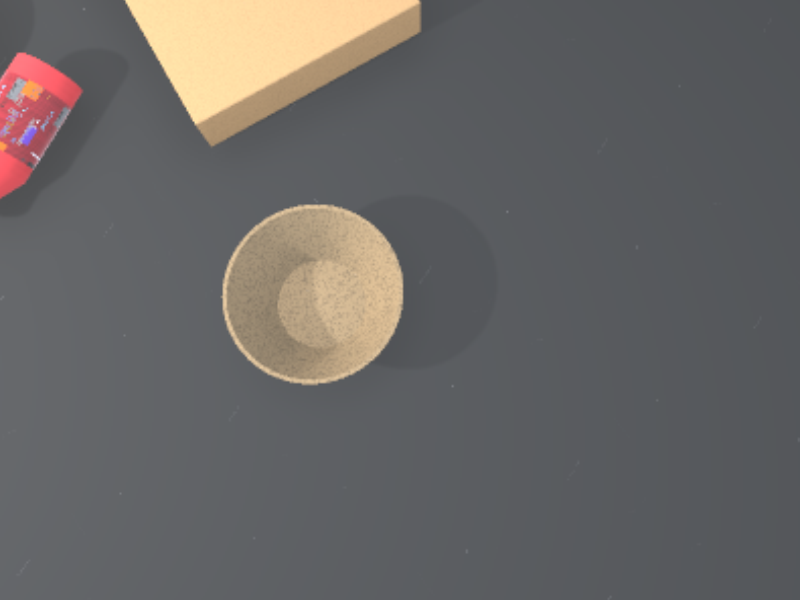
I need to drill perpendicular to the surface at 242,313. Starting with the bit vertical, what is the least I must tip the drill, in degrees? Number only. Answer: 64
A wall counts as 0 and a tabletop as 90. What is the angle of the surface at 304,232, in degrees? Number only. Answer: 26
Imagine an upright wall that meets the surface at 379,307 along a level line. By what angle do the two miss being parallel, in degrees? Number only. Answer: 27
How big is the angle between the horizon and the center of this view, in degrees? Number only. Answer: 81
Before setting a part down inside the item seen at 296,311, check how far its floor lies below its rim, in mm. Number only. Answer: 46
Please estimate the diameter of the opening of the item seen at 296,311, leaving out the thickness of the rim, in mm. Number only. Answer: 104
